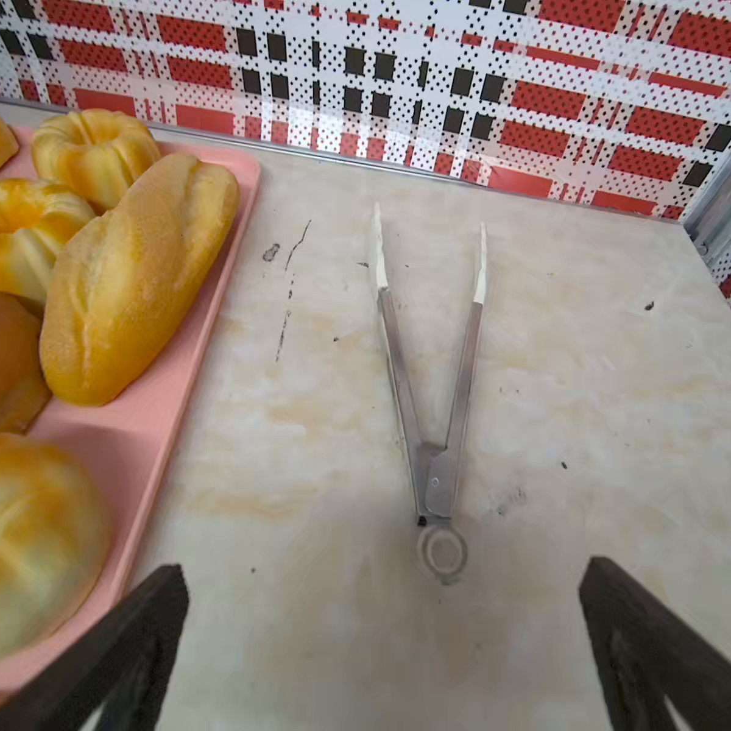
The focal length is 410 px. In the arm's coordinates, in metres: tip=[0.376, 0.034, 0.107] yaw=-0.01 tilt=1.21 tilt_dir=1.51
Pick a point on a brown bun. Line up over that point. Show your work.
Brown bun: at (133, 265)
Where the gripper would land: (346, 663)
Offset right in the image ≈ -0.122 m
Offset up in the image ≈ 0.155 m
Image right, in the arm's axes = (cos(yaw), sin(yaw)) = (cos(-0.01), sin(-0.01)) = (1.000, -0.010)
Image up, in the arm's axes = (-sin(yaw), cos(yaw)) = (0.010, 1.000)
Move = offset right × image right + offset up × image up = -0.122 × (1.000, -0.010) + 0.155 × (0.010, 1.000) = (-0.120, 0.156) m
Goal = tip + move = (0.376, 0.034) + (-0.120, 0.156) = (0.256, 0.190) m
Distance to move = √((-0.120)² + 0.156²) = 0.197 m
Lined up before the move (within 0.02 m)? 0.197 ≥ 0.02, so no
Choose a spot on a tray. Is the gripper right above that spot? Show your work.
Tray: at (121, 437)
Where the gripper would land: (346, 663)
Offset right in the image ≈ -0.119 m
Offset up in the image ≈ 0.088 m
Image right, in the arm's axes = (cos(yaw), sin(yaw)) = (cos(-0.01), sin(-0.01)) = (1.000, -0.010)
Image up, in the arm's axes = (-sin(yaw), cos(yaw)) = (0.010, 1.000)
Move = offset right × image right + offset up × image up = -0.119 × (1.000, -0.010) + 0.088 × (0.010, 1.000) = (-0.118, 0.089) m
Goal = tip + move = (0.376, 0.034) + (-0.118, 0.089) = (0.258, 0.123) m
Distance to move = √((-0.118)² + 0.089²) = 0.148 m
Lined up (within 0.02 m)? 0.148 ≥ 0.02, so no
